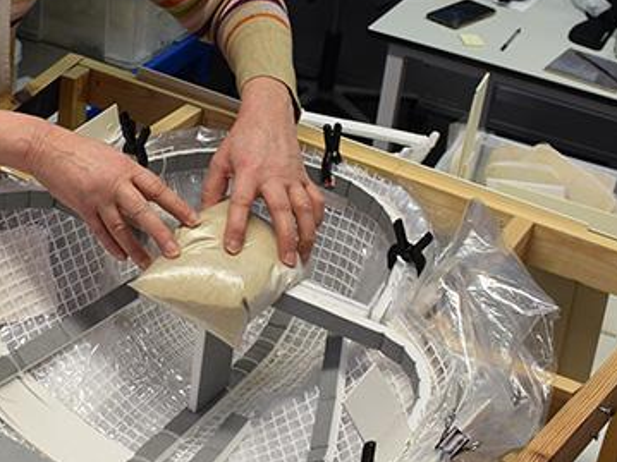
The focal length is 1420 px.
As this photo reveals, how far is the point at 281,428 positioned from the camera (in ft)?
4.95

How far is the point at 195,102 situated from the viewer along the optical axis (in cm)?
180

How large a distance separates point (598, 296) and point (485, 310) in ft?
1.59

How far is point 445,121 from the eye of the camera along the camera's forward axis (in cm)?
433

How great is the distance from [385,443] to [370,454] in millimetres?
186

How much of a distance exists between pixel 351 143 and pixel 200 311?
0.47 m

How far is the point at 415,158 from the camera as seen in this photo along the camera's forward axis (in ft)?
6.64

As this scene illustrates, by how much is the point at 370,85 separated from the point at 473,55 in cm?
157

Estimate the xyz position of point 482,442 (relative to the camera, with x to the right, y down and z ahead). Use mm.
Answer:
(157, 193, 1351)

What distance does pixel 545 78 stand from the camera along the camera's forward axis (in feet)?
9.86

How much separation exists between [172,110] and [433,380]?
61 centimetres

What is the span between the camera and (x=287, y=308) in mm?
1479

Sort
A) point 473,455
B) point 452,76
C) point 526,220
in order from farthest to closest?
point 452,76, point 526,220, point 473,455

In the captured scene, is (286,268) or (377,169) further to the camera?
(377,169)

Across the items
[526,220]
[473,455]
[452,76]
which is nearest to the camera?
[473,455]

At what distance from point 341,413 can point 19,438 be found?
1.07ft

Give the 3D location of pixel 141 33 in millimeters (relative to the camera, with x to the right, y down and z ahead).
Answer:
(-418, -498, 3534)

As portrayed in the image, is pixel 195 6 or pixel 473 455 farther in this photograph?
pixel 195 6

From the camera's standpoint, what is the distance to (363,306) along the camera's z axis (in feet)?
5.02

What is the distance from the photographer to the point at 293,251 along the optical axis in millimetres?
1468

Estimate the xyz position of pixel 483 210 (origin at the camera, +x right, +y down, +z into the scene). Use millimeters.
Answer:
(196, -25, 1641)

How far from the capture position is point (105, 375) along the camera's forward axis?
154 centimetres

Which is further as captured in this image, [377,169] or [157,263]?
[377,169]
